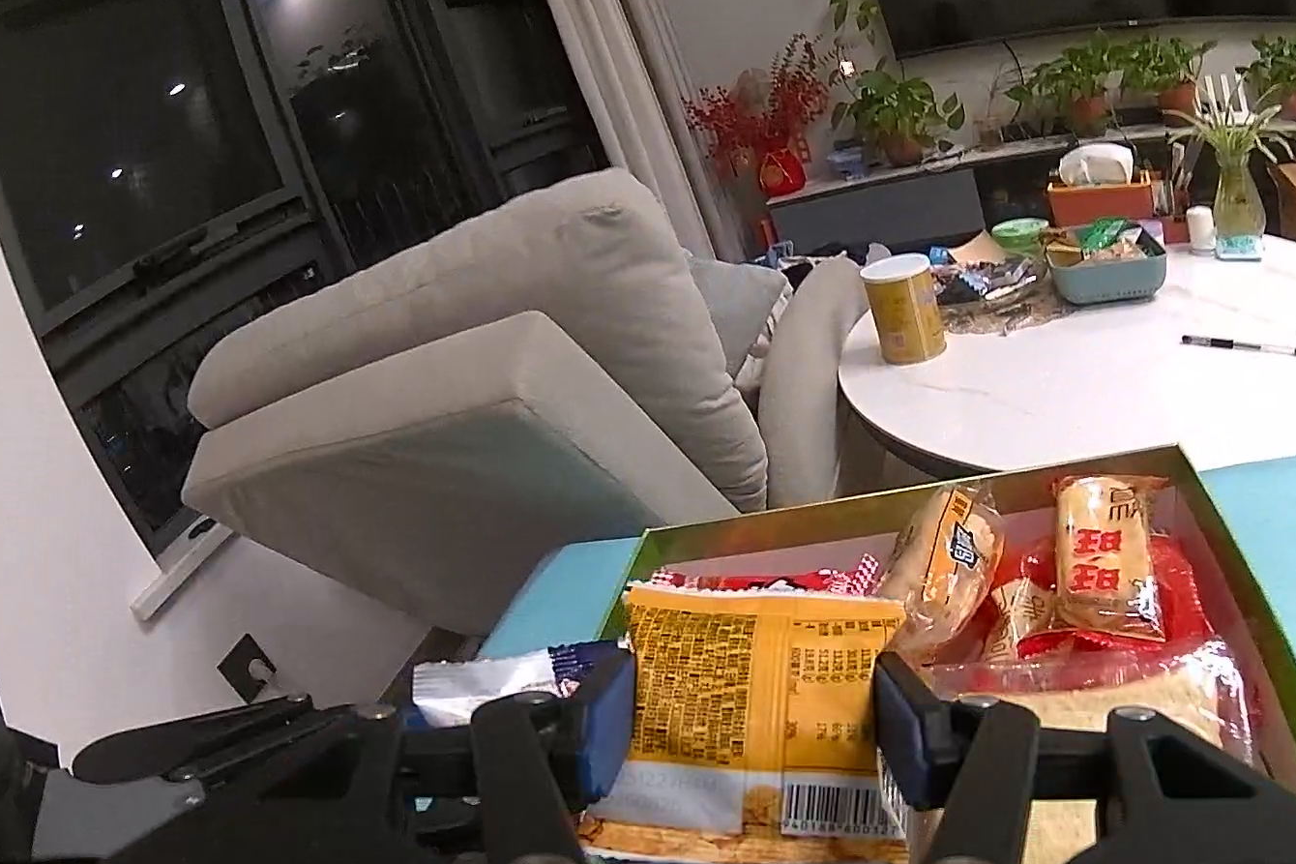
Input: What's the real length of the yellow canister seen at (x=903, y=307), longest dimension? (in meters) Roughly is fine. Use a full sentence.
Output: The longest visible dimension of the yellow canister seen at (x=903, y=307) is 0.13m.
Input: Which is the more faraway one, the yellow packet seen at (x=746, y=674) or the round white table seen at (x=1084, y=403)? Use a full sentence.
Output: Of the yellow packet seen at (x=746, y=674) and the round white table seen at (x=1084, y=403), the more distant from the viewpoint is the round white table.
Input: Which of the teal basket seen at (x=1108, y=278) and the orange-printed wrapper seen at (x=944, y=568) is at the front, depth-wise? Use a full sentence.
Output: When the teal basket seen at (x=1108, y=278) and the orange-printed wrapper seen at (x=944, y=568) are compared by distance to the camera, the closer is the orange-printed wrapper.
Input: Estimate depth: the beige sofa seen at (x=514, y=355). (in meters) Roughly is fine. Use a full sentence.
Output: Relative to the camera, the beige sofa seen at (x=514, y=355) sits at a depth of 0.43m.
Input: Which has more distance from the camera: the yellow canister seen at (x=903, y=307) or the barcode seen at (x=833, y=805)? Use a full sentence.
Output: Between the barcode seen at (x=833, y=805) and the yellow canister seen at (x=903, y=307), the object deeper in the scene is the yellow canister.
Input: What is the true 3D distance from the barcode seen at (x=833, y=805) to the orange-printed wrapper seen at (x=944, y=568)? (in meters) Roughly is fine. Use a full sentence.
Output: Measured in 3D, the distance from the barcode seen at (x=833, y=805) to the orange-printed wrapper seen at (x=944, y=568) is 0.16m.
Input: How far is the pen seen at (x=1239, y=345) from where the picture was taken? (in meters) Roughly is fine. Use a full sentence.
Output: Along the camera's viewing axis, the pen seen at (x=1239, y=345) is 0.63m out.
